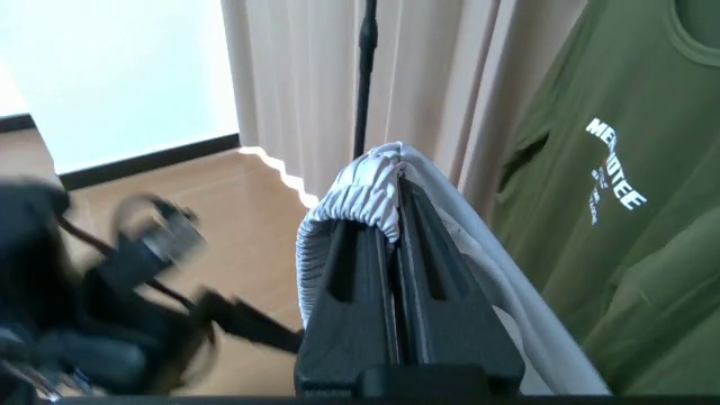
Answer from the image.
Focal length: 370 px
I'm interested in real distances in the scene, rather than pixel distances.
Please determine how far apart pixel (215, 164) and pixel (282, 88) are. 0.79 metres
Given pixel (125, 141) and pixel (258, 100), return the one closer to the camera. pixel (258, 100)
What's the distance from my viewpoint to pixel (282, 88)? 1.17 metres
What is the depth separation between pixel (685, 129) and pixel (158, 124), the farther of the two? 1.42 metres
